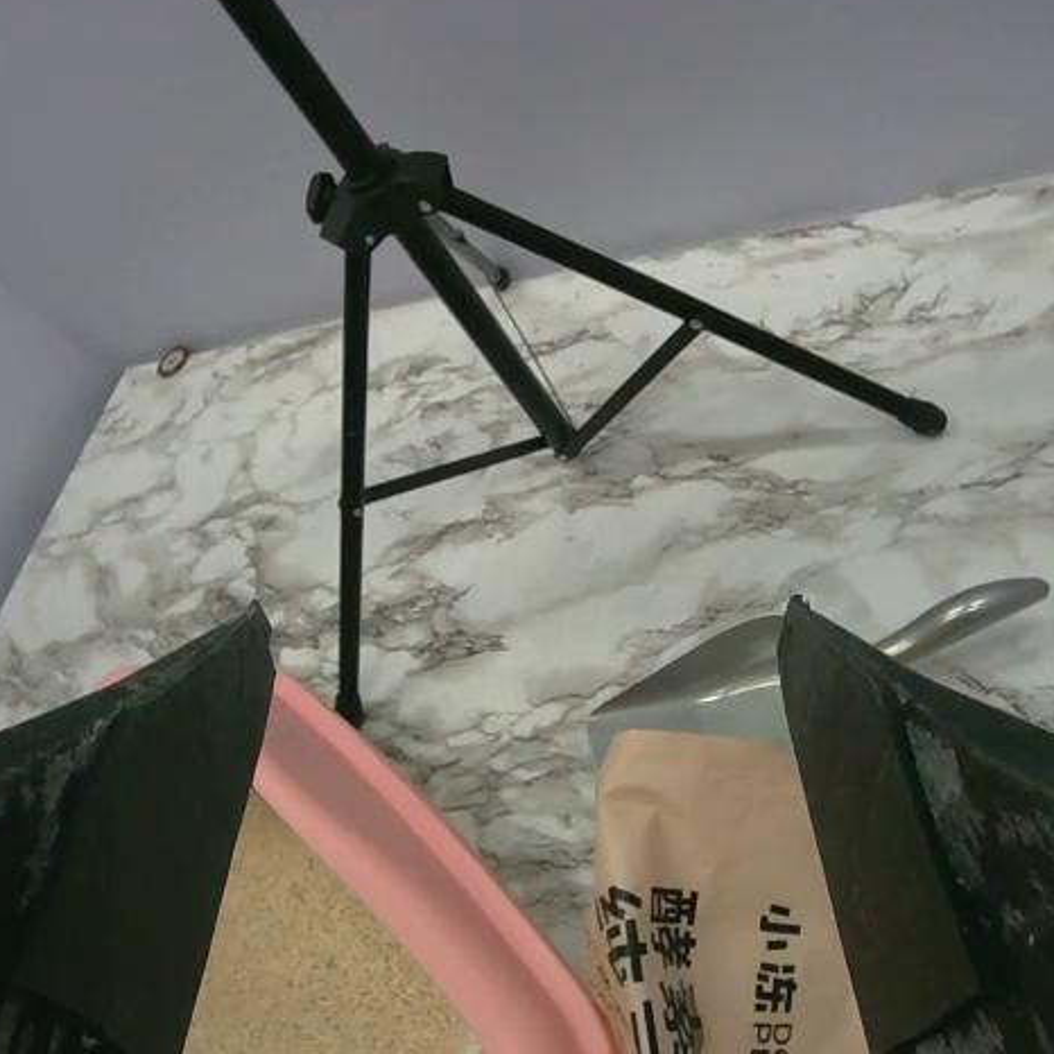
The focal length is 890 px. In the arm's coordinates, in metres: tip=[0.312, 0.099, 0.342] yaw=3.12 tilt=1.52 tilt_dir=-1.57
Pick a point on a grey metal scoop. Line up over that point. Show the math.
Grey metal scoop: at (722, 686)
Where the gripper would land: (775, 888)
Offset right in the picture ~ -0.039 m
Offset up in the picture ~ 0.138 m
Picture right, in the arm's axes = (cos(yaw), sin(yaw)) = (cos(3.12), sin(3.12)) = (-1.000, 0.022)
Picture up, in the arm's axes = (-sin(yaw), cos(yaw)) = (-0.022, -1.000)
Move = offset right * picture right + offset up * picture up = -0.039 * (-1.000, 0.022) + 0.138 * (-0.022, -1.000) = (0.036, -0.139) m
New position = tip + move = (0.312, 0.099) + (0.036, -0.139) = (0.348, -0.040) m
Distance to move = sqrt(0.036**2 + (-0.139)**2) = 0.144 m
Lined up before moving (within 0.02 m)? 0.144 >= 0.02, so no
